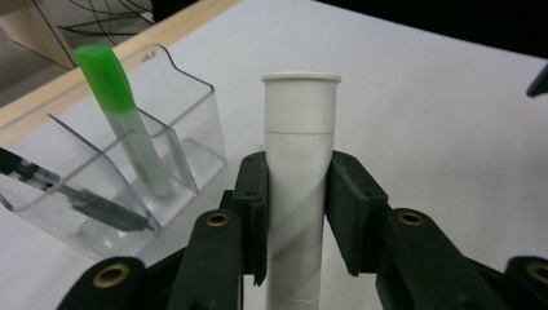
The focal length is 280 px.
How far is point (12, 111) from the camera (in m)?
0.341
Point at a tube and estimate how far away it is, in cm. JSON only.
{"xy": [300, 129], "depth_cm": 8.0}
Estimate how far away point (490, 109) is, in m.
0.313
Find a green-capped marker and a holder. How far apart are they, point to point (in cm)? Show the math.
Green-capped marker: pixel (111, 97), depth ≈ 17.9 cm
Holder: pixel (195, 109), depth ≈ 18.8 cm
Gap across the image ≈ 5.2 cm
Depth gap = 18.8 - 17.9 = 0.9 cm
Distance = √(gap across the image² + depth gap²) = √(5.2² + 0.9²) = 5.3 cm
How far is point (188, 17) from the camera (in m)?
0.491
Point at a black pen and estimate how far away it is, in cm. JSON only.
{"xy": [83, 199], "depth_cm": 14.8}
